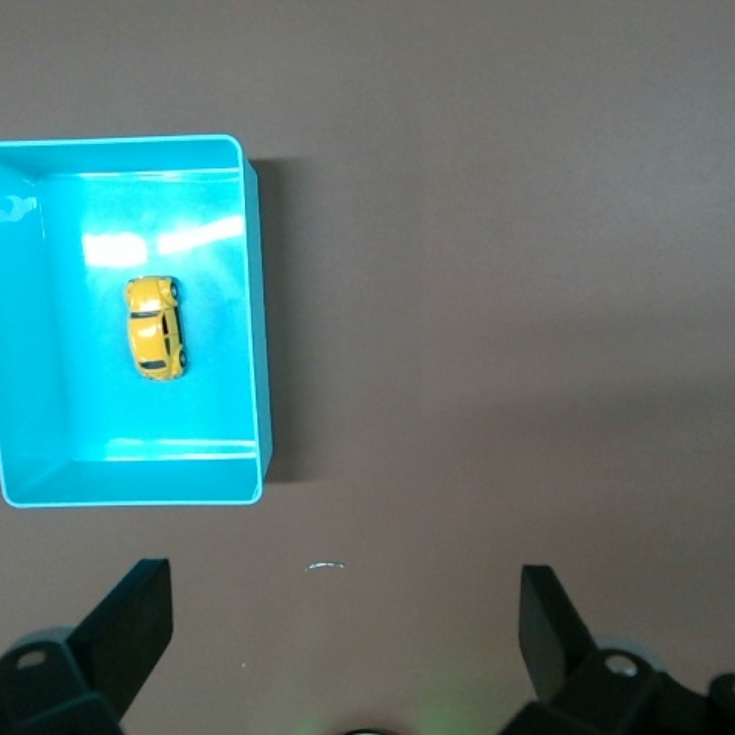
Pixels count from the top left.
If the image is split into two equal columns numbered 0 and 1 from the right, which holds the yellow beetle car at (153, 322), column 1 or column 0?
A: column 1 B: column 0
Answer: A: column 1
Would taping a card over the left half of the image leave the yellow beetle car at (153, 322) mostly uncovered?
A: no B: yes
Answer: A: no
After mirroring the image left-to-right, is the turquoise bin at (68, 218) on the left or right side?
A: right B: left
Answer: A: right
